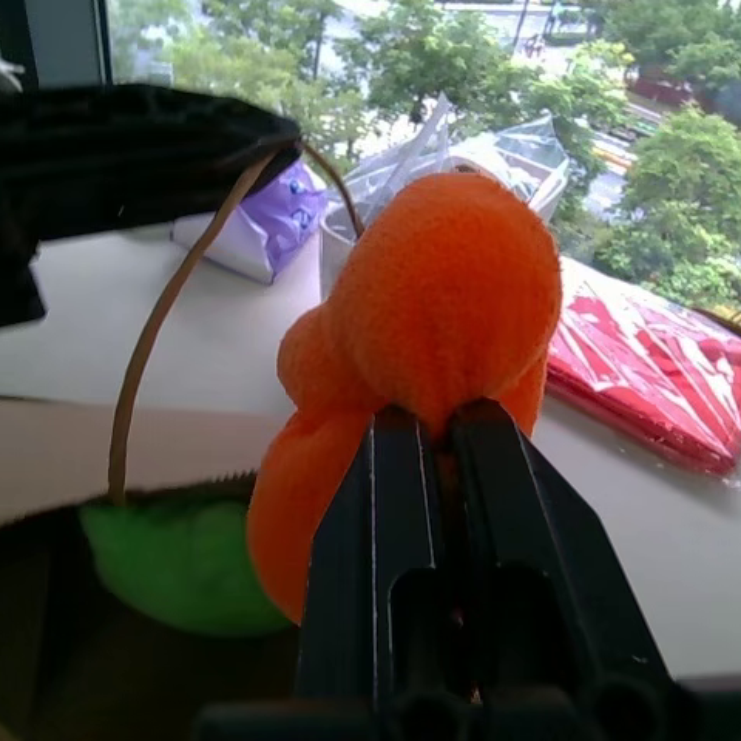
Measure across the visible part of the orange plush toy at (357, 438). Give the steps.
True span ≈ 7.9 cm
Edges: (253, 562), (540, 223)
Apparent span = √((540 − 253)² + (562 − 223)²) = 444 px
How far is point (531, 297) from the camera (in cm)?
9.3
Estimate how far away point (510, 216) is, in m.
0.097
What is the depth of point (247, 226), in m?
0.498
